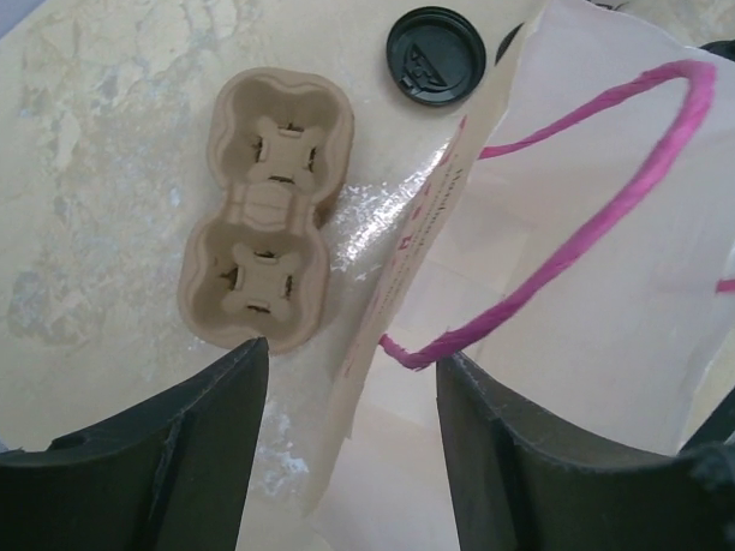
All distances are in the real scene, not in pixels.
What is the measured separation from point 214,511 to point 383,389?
0.327m

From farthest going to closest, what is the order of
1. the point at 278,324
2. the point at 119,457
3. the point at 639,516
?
the point at 278,324 → the point at 119,457 → the point at 639,516

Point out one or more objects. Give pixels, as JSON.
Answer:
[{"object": "pink handle", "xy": [561, 255]}]

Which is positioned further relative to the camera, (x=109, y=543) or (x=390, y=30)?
(x=390, y=30)

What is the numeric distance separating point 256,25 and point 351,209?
190mm

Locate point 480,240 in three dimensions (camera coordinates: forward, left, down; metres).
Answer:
(0.429, -0.104, -0.032)

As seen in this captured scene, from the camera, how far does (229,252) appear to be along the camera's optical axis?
0.376 meters

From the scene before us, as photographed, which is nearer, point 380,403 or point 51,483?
point 51,483

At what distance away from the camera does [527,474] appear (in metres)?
0.063

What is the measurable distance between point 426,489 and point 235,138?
1.108 feet

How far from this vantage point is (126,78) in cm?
41.8

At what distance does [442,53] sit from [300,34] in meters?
0.132

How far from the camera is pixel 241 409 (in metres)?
0.118

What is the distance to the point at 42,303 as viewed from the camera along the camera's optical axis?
404 mm

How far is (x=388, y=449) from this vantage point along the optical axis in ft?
1.361

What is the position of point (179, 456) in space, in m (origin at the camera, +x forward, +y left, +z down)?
(0.080, 0.032, 0.031)

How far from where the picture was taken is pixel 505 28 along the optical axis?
1.443ft

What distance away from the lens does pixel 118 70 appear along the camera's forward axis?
0.418 metres
